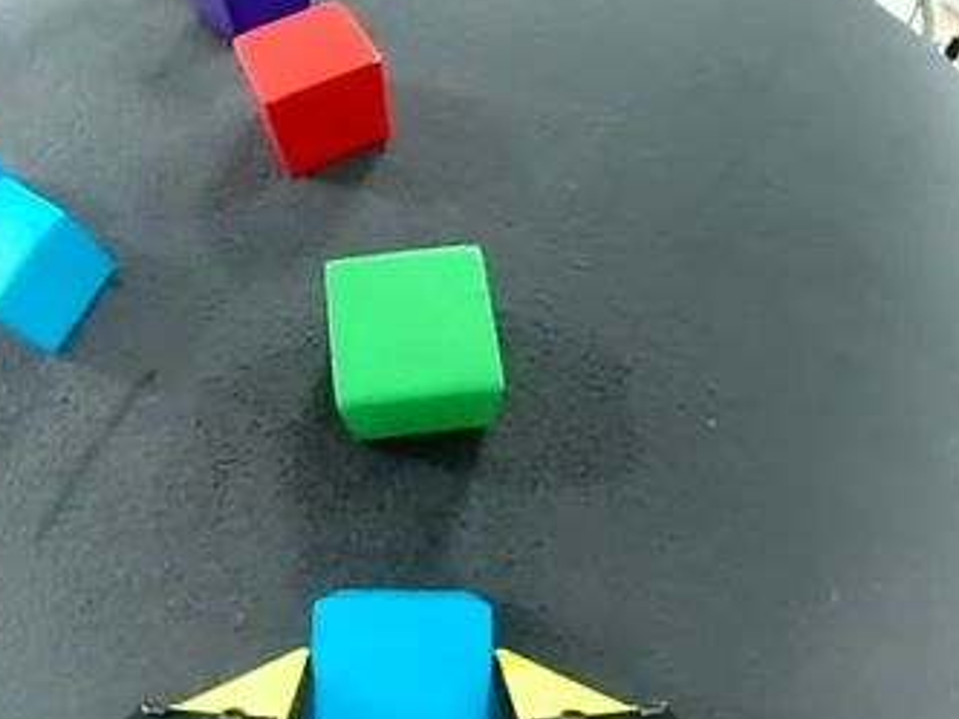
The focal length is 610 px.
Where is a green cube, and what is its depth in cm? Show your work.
Pixel: (414, 342)
Endpoints: (330, 353), (499, 334)
Size in pixels = √((499 − 330)² + (353 − 334)²) = 170 px
Real size ≈ 3.1 cm
Distance = focal length × real size ÷ size in pixels = 610 × 3.1 ÷ 170 = 11.1 cm
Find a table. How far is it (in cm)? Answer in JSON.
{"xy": [833, 298], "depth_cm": 13.8}
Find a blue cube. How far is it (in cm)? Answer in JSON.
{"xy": [402, 677], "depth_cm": 10.0}
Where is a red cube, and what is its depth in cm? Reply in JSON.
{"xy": [313, 85], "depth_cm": 12.3}
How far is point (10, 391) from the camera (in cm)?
14.1
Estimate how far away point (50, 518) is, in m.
0.13
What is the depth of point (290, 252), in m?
0.15
